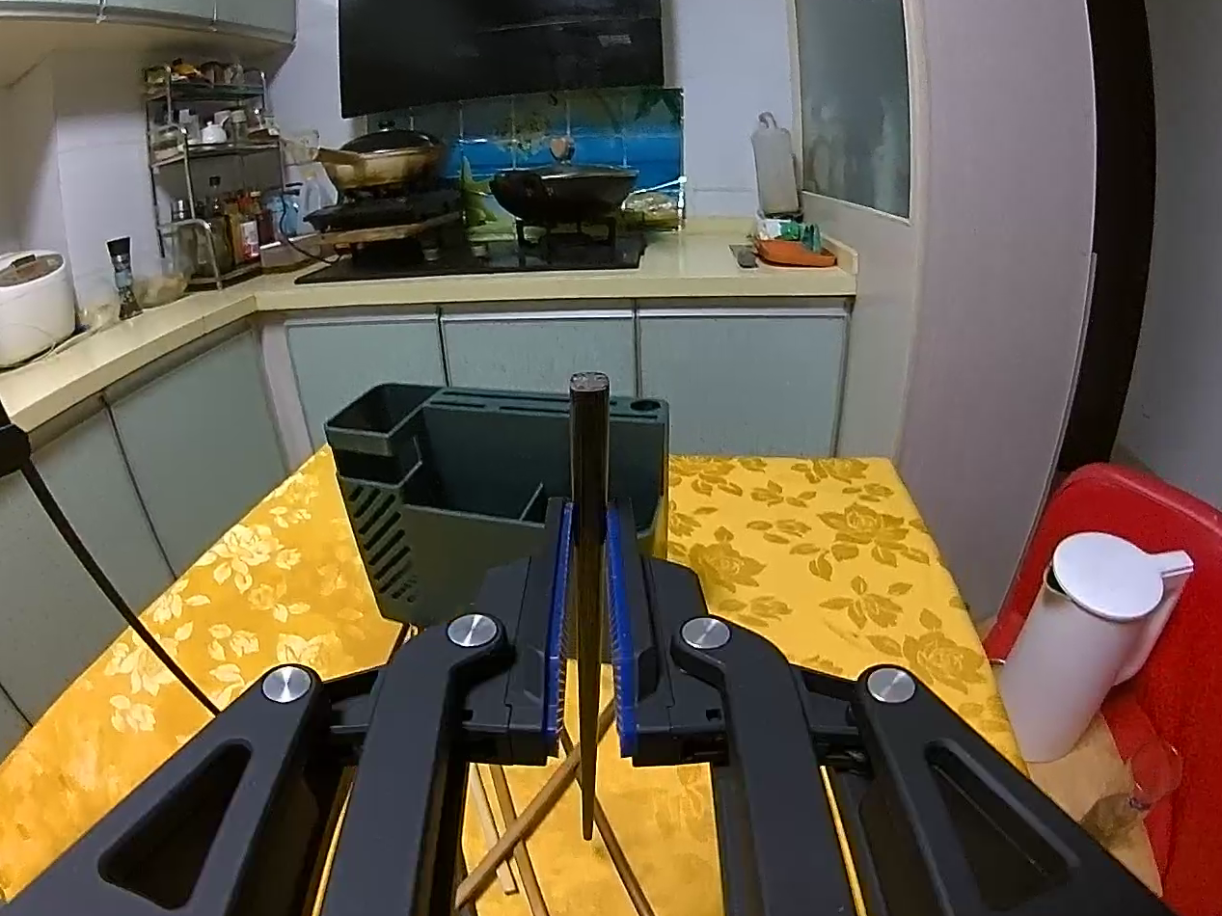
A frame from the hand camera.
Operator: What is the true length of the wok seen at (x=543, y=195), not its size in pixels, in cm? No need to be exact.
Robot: 28 cm.
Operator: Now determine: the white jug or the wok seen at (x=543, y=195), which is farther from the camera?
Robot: The wok.
